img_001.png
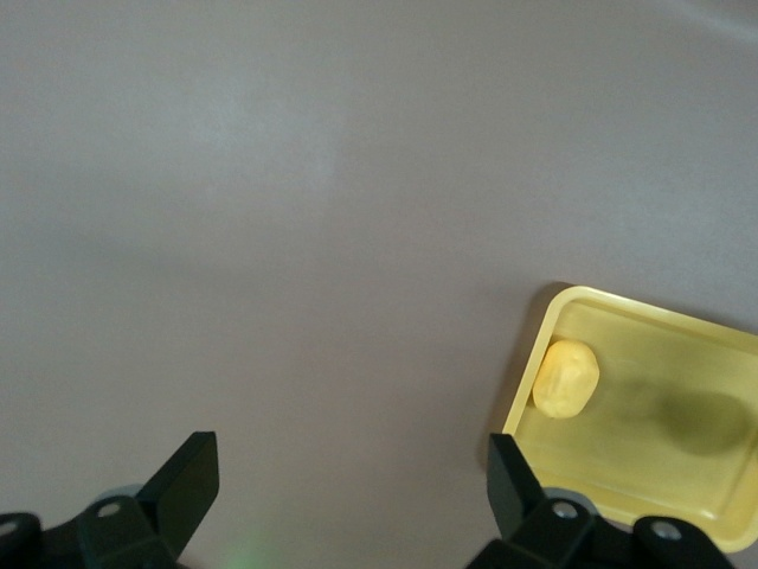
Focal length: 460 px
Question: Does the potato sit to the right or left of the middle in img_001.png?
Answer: Right.

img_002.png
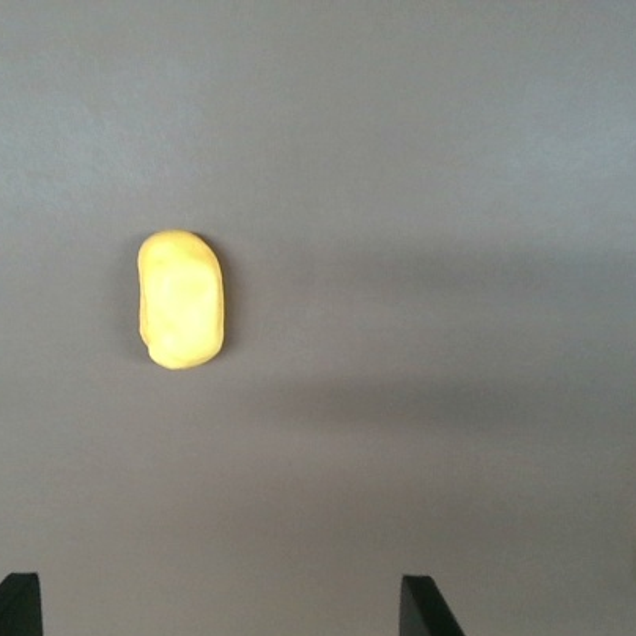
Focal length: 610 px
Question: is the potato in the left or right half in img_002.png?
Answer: Left.

